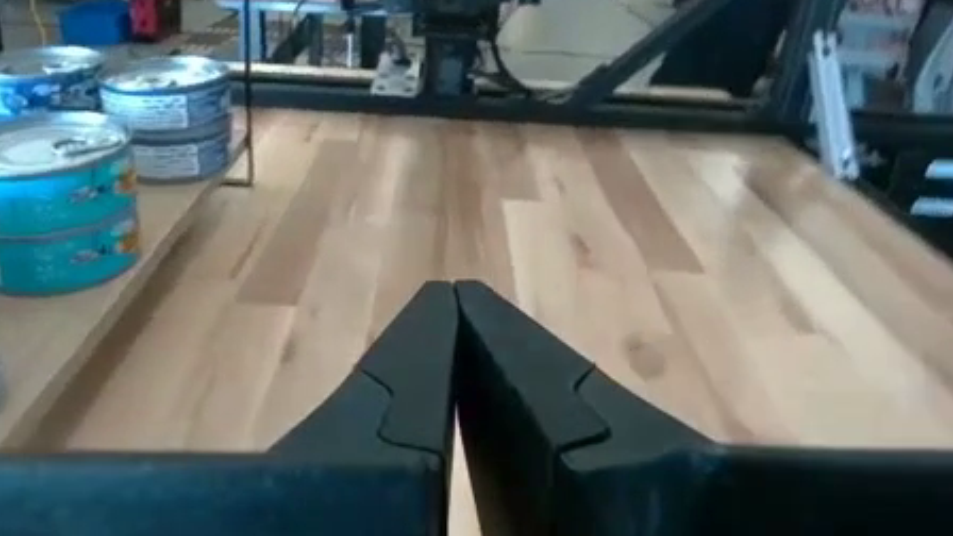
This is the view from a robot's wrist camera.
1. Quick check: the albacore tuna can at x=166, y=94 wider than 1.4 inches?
Yes
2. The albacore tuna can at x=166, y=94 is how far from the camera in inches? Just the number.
17.0
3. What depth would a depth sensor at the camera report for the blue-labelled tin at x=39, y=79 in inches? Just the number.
17.6
